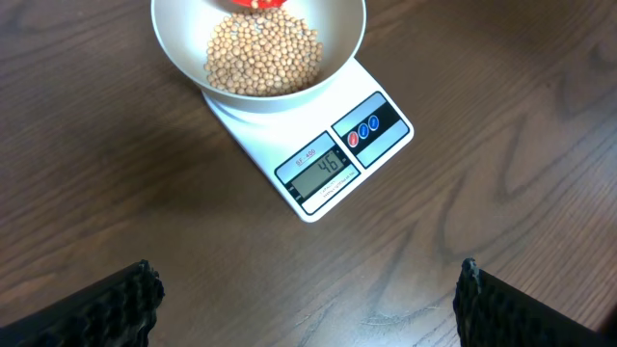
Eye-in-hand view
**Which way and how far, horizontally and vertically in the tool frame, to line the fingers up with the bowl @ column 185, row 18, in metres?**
0.108 metres left; 0.075 metres up

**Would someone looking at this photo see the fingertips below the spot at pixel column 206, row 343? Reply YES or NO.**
NO

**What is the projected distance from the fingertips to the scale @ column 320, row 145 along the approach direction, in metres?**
approx. 0.215 metres

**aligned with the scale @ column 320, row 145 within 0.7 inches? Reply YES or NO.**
NO

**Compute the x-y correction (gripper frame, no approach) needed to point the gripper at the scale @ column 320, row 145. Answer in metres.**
0.010 metres right; 0.037 metres down

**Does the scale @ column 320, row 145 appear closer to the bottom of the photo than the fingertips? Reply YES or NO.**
NO

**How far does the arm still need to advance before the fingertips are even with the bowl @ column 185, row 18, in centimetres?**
approx. 23.1 centimetres

